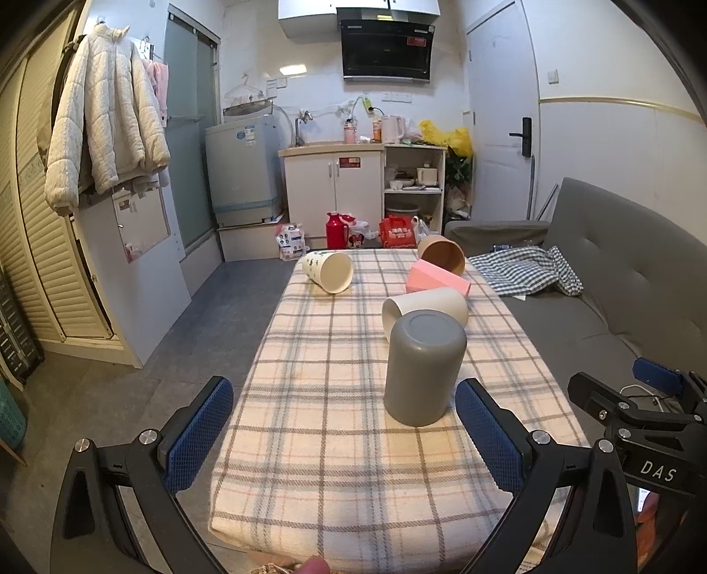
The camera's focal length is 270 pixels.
Question: Depth reading at point (515, 170)? A rough figure will do.
Answer: About 4 feet from the camera.

Question: Is the table seen at (309, 464) more in the foreground than point (327, 154)? Yes or no?
Answer: yes

Question: Camera distance of point (216, 259)? A rough figure will do.
Answer: It's roughly 6 feet from the lens.

Question: Let me know the depth of point (211, 119). A rough figure will do.
Answer: About 5 feet from the camera.

Question: I'd like the distance from the camera to point (358, 232). A rough figure will do.
Answer: About 6 feet from the camera.

Question: Find the distance between the table seen at (309, 464) and point (344, 216). A rough figure will do.
Answer: The distance is about 5 feet.

